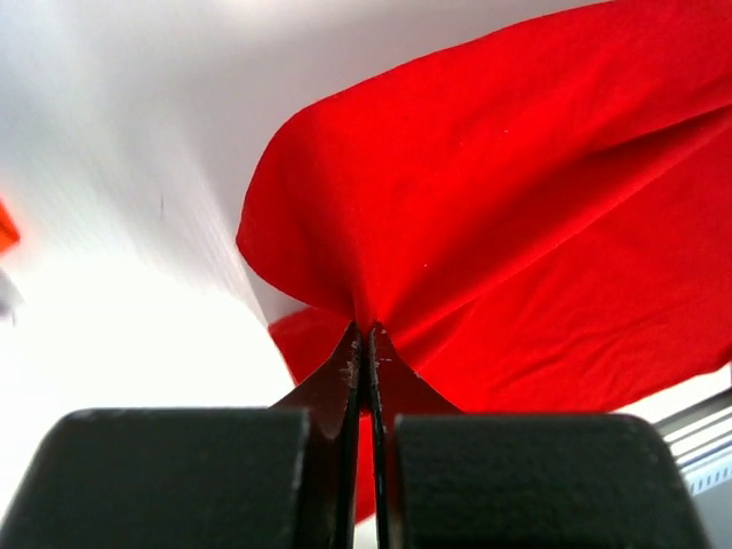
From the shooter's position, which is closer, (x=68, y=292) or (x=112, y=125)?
(x=112, y=125)

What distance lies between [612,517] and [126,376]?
0.309 m

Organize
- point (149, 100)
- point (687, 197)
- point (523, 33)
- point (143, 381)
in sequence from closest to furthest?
1. point (149, 100)
2. point (523, 33)
3. point (143, 381)
4. point (687, 197)

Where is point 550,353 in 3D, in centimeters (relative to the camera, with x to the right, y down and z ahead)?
(14.8, 6.2, 36.4)

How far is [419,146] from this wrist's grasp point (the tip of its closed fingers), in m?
0.142

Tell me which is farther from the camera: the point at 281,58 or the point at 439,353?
the point at 439,353

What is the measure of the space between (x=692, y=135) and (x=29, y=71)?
15.18 inches

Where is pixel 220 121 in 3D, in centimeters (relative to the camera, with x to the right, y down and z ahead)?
(-7.9, -8.2, 23.3)

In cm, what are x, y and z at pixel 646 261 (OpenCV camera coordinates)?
(21.7, -1.3, 34.8)

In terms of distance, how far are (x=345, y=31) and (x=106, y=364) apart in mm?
241

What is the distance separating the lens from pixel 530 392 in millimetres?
378

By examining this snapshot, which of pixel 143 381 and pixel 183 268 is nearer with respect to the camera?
pixel 183 268

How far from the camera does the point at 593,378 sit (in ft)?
1.283

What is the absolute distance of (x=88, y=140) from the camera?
0.728 ft

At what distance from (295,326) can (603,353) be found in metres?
0.266

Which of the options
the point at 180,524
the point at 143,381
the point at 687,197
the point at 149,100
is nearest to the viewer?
the point at 180,524

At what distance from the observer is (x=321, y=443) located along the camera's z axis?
0.044 meters

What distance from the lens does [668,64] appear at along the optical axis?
10.69 inches

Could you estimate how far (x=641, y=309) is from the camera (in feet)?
1.210

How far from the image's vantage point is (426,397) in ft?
0.283

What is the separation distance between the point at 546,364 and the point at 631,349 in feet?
0.284

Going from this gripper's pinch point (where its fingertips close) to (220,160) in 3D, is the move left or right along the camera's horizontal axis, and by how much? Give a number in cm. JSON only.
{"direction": "left", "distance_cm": 7.9}

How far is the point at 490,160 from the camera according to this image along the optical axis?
26.8 cm

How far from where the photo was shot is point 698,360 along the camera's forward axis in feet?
1.364

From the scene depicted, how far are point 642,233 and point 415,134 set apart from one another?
8.06 inches

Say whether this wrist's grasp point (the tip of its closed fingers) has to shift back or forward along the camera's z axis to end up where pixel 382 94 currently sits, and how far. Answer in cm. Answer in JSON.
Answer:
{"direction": "forward", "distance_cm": 9.3}

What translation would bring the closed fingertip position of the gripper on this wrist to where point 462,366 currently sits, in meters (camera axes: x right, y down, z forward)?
(0.074, 0.051, 0.198)
